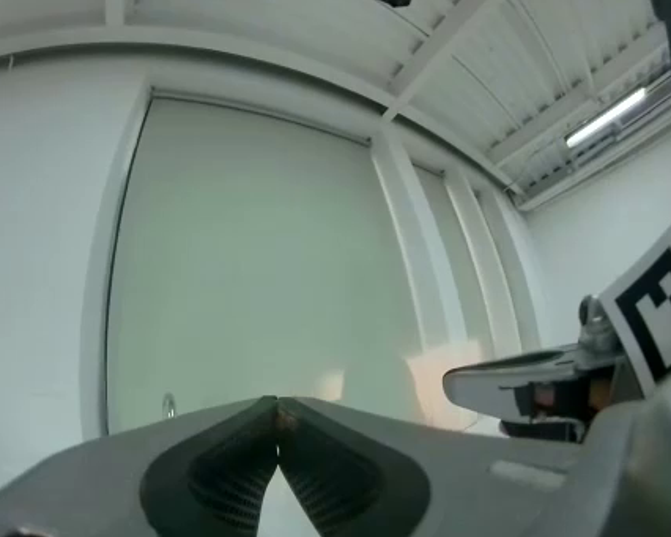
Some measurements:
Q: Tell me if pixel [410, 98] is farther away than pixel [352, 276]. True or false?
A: true
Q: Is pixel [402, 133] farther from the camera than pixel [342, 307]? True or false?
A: true
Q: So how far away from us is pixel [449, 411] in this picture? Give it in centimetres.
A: 125
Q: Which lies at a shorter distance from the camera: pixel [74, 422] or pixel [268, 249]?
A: pixel [74, 422]
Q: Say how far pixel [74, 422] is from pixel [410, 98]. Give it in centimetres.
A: 243
